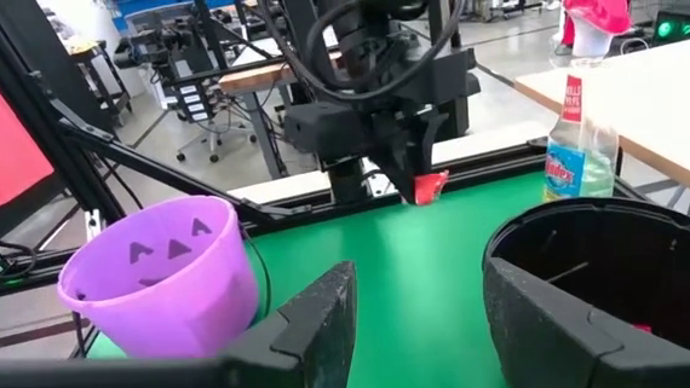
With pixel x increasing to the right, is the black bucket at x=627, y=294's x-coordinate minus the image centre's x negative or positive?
Positive.
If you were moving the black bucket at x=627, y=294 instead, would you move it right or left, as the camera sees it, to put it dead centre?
Left.
